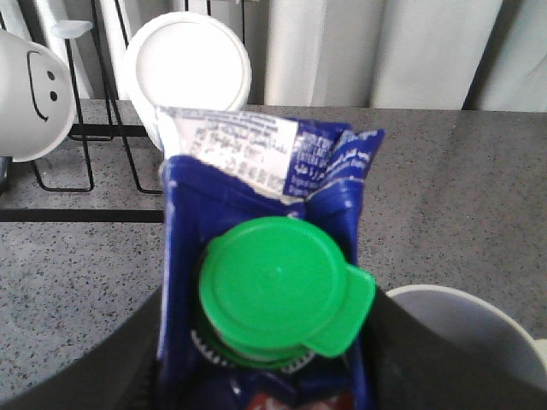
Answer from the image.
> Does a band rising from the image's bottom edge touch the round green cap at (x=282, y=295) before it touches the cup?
yes
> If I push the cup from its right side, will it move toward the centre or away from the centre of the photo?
away from the centre
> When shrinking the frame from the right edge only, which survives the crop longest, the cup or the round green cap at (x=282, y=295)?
the cup
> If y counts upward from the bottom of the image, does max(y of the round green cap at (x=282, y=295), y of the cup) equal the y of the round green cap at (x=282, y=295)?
no
